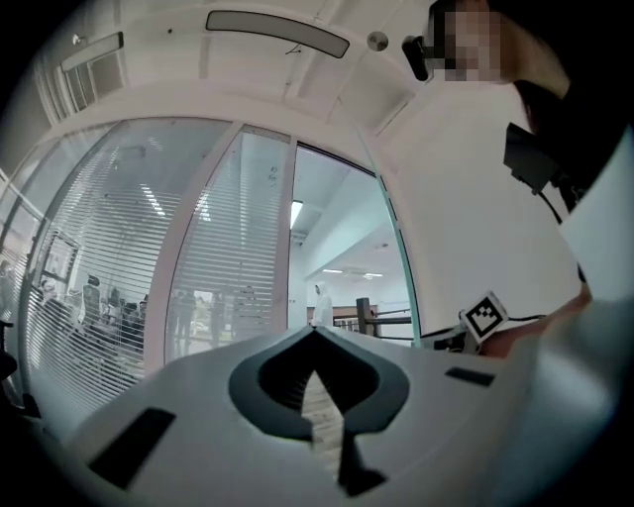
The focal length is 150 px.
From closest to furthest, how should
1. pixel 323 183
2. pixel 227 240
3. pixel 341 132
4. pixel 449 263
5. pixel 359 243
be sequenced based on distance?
1. pixel 227 240
2. pixel 449 263
3. pixel 341 132
4. pixel 359 243
5. pixel 323 183

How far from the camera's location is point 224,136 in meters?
0.74

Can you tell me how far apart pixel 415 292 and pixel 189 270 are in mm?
1293

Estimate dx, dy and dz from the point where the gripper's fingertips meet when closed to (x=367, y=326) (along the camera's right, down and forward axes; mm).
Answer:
(701, 992, 1846)

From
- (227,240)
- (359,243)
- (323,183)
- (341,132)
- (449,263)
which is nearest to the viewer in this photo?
(227,240)

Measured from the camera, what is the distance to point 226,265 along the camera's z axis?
0.53 m

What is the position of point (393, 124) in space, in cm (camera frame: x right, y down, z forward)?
(115.5, -196.6, 168.9)

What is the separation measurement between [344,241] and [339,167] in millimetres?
1513

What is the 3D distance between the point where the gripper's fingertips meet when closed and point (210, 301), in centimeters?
54.3

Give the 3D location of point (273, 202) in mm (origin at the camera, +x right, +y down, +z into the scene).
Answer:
(-223, -262, 725)

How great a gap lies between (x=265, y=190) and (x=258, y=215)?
16.9 centimetres

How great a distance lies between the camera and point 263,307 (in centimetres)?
53.4

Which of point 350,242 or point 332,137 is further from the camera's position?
point 350,242

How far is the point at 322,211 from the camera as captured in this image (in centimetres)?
389.9

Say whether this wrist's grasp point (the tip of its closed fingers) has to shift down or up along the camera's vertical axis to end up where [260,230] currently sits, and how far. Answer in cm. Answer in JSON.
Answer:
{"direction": "up", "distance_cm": 15.9}

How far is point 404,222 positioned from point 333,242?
82.13 inches

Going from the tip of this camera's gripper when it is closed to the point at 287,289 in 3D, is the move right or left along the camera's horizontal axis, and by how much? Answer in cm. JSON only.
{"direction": "left", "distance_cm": 12.9}

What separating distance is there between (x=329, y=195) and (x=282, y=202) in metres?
2.96

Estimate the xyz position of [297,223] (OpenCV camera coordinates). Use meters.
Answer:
(-0.585, -0.894, 4.315)

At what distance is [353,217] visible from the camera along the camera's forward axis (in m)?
2.66

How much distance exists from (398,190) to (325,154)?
0.73 meters

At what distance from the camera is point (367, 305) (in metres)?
2.10

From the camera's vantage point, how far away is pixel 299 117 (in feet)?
3.96

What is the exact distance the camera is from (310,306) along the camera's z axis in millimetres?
4445

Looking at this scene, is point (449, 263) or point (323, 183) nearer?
point (449, 263)

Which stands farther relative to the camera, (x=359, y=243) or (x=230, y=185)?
(x=359, y=243)

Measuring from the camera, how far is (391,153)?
174.1 cm
